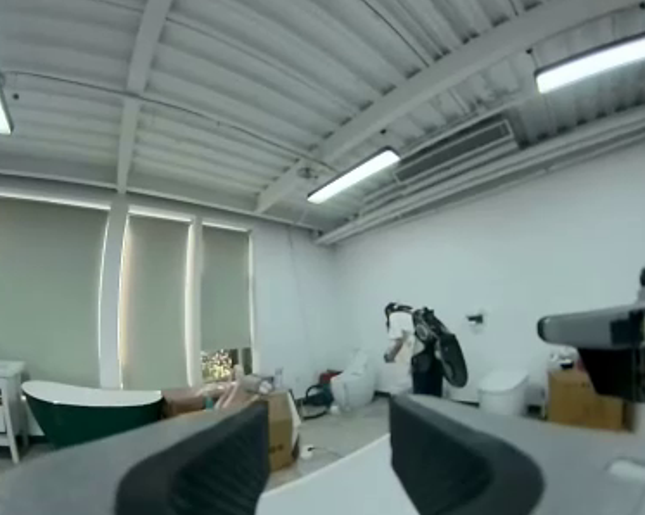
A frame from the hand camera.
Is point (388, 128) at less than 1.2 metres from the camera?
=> Nope
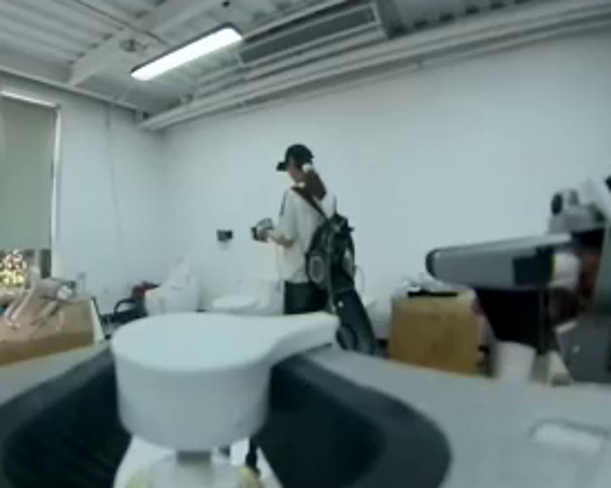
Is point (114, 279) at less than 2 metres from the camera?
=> Nope
